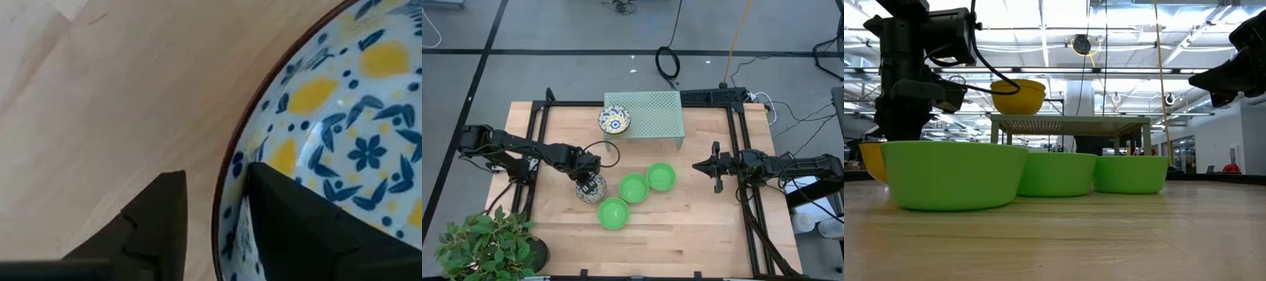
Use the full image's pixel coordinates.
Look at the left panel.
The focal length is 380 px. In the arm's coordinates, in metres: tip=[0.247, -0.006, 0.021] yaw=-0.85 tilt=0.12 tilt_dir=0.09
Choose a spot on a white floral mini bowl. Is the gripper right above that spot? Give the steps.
White floral mini bowl: at (410, 106)
Going straight down, the gripper lands at: (213, 175)
Error right in the picture ≈ 0.067 m
Error up in the picture ≈ 0.016 m
Picture right, in the arm's axes = (cos(yaw), sin(yaw)) = (cos(-0.85), sin(-0.85)) = (0.660, -0.751)
Picture up, in the arm's axes = (-sin(yaw), cos(yaw)) = (0.751, 0.660)
Move = error right * picture right + error up * picture up = 0.067 * (0.660, -0.751) + 0.016 * (0.751, 0.660) = (0.056, -0.040) m
Target = tip + move = (0.247, -0.006) + (0.056, -0.040) = (0.303, -0.046) m
Length of the move = sqrt(0.056^2 + (-0.040)^2) = 0.069 m
Lined up (within 0.02 m)? 0.069 >= 0.02, so no
